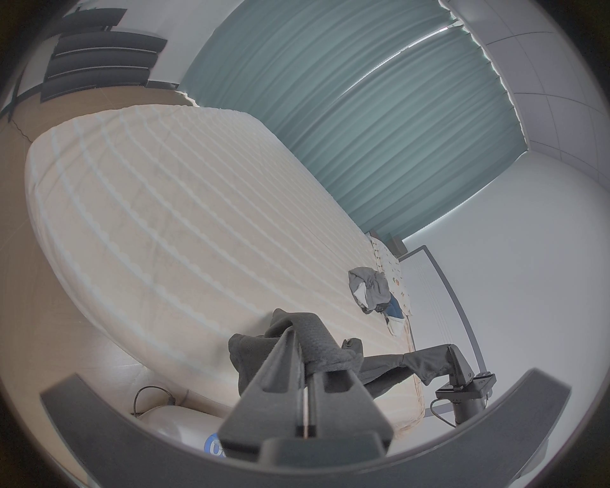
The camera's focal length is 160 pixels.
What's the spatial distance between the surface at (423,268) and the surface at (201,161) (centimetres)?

179 centimetres.

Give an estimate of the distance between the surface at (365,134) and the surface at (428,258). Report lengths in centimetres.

134 centimetres.

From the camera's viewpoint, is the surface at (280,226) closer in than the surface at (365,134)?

Yes.

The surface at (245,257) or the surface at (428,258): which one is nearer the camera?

The surface at (245,257).

